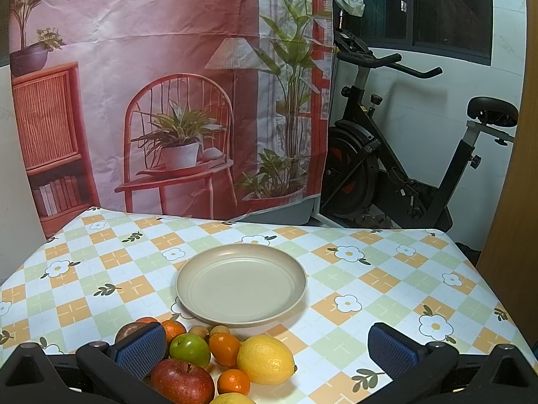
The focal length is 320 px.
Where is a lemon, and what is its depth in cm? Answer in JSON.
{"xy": [263, 357], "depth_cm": 32.1}
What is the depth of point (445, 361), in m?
0.074
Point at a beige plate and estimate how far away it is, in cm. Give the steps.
Location: (237, 284)
Opposite edges: (175, 285), (306, 285)
Apparent span = 306 - 175 = 131 px
Actual span ≈ 19.4 cm
Depth = focal length × actual span / apparent span = 320 × 19.4 / 131 = 47.4 cm
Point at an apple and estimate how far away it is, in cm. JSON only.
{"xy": [186, 383], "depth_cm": 27.9}
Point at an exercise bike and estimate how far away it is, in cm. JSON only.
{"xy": [355, 184], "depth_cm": 146.5}
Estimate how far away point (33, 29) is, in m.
0.543
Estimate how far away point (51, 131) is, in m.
0.729
